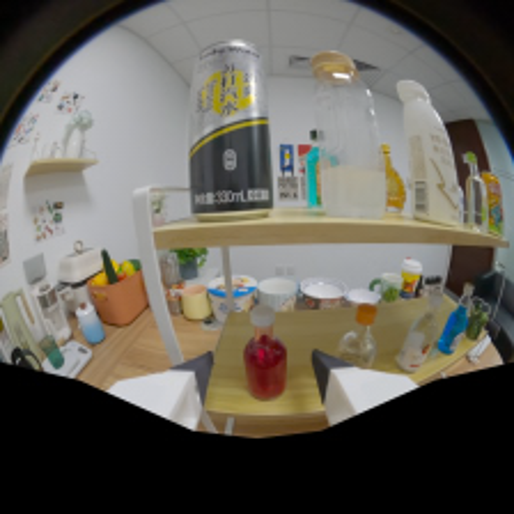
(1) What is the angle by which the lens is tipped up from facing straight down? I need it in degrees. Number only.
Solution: 74
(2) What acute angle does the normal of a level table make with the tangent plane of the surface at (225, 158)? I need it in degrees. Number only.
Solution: 1
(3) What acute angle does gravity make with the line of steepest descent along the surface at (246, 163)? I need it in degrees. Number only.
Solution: 2
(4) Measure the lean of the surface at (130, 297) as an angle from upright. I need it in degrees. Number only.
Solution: 8
